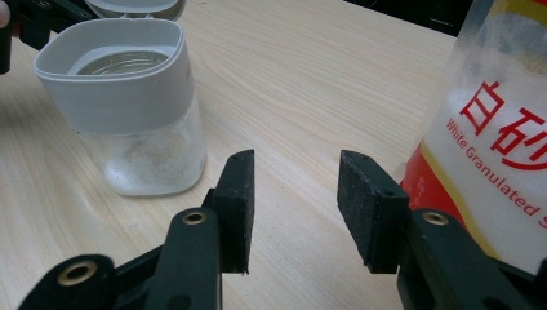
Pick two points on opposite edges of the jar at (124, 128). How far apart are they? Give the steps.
Physical span ≈ 12.1 cm
Opposite edges: (103, 18), (137, 195)
Span in the image = √((137 − 103)² + (195 − 18)²) = 180 px
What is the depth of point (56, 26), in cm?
20.3
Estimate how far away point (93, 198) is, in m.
0.209
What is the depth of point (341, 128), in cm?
27.5
